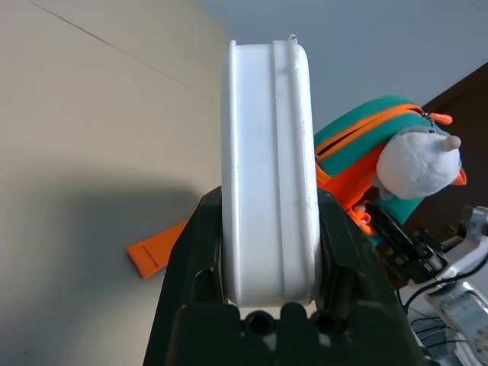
End to end, the case at (x=266, y=152) spans about 8.1 centimetres.
Measured across, the case at (x=266, y=152) comes to 2.8 centimetres.
Measured from the camera, the case at (x=266, y=152) is 9.1 centimetres away.
